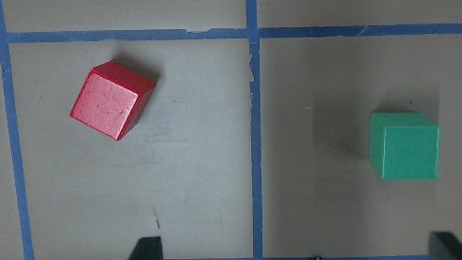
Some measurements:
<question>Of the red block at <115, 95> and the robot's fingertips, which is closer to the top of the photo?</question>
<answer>the red block at <115, 95></answer>
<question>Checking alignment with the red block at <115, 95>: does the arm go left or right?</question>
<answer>left</answer>
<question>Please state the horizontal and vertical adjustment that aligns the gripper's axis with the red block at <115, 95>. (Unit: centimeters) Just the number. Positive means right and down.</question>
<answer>-13.6, -2.7</answer>
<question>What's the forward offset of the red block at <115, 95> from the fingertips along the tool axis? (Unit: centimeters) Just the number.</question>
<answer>21.3</answer>
